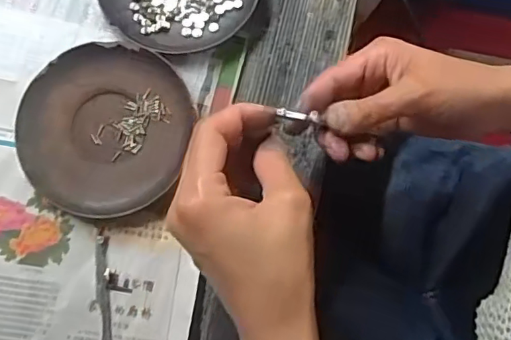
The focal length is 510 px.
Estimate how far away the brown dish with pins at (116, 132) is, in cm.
35.0
